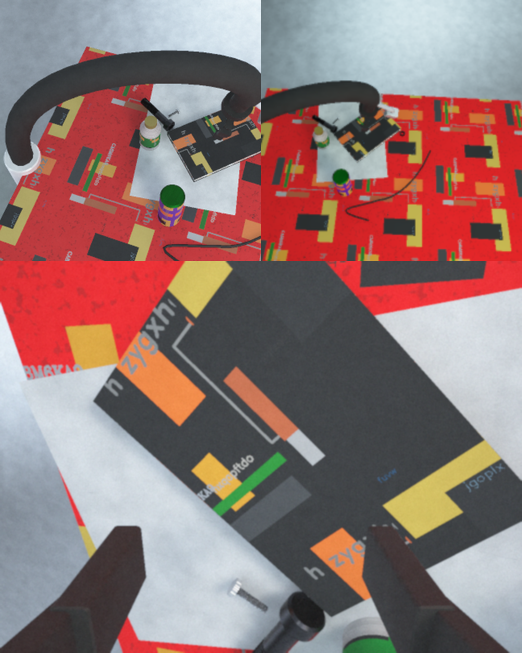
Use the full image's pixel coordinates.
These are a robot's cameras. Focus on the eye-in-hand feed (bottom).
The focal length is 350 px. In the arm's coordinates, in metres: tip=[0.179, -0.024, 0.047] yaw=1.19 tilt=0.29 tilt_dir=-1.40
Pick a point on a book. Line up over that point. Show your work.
Book: pixel (305, 425)
Where the gripper would land: (291, 454)
Error right in the picture ≈ 0.006 m
Error up in the picture ≈ 0.019 m
Picture right, in the arm's axes = (cos(yaw), sin(yaw)) = (cos(1.19), sin(1.19)) = (0.372, 0.928)
Picture up, in the arm's axes = (-sin(yaw), cos(yaw)) = (-0.928, 0.372)
Move = error right × picture right + error up × picture up = 0.006 × (0.372, 0.928) + 0.019 × (-0.928, 0.372) = (-0.015, 0.013) m
New position = tip + move = (0.179, -0.024) + (-0.015, 0.013) = (0.164, -0.011) m
Distance to move = √((-0.015)² + 0.013²) = 0.01985 m
Lined up before the move (within 0.02 m)? 0.01985 < 0.02, so yes
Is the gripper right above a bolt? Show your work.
Bolt: pixel (294, 624)
Where the gripper would land: (291, 454)
Error right in the picture ≈ 0.009 m
Error up in the picture ≈ -0.120 m
Picture right, in the arm's axes = (cos(yaw), sin(yaw)) = (cos(1.19), sin(1.19)) = (0.372, 0.928)
Picture up, in the arm's axes = (-sin(yaw), cos(yaw)) = (-0.928, 0.372)
Move = error right × picture right + error up × picture up = 0.009 × (0.372, 0.928) + (-0.120) × (-0.928, 0.372) = (0.115, -0.036) m
New position = tip + move = (0.179, -0.024) + (0.115, -0.036) = (0.294, -0.060) m
Distance to move = √(0.115² + (-0.036)²) = 0.121 m
Lined up (within 0.02 m)? 0.121 ≥ 0.02, so no
